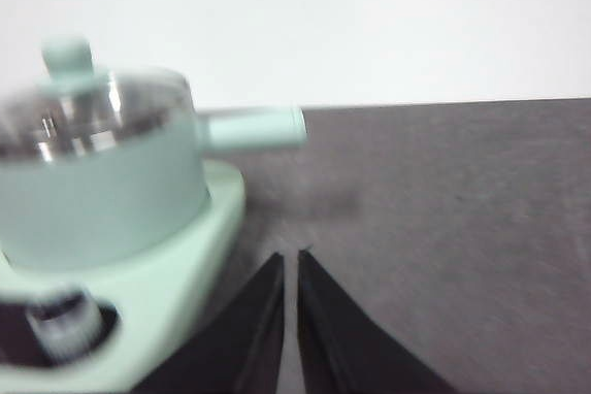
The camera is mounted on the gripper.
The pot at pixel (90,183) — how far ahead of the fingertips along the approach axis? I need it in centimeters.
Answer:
15.5 centimeters
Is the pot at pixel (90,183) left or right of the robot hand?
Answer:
Left
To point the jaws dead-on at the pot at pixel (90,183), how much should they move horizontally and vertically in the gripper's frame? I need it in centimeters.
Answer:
12.1 centimeters to the left, 4.6 centimeters down
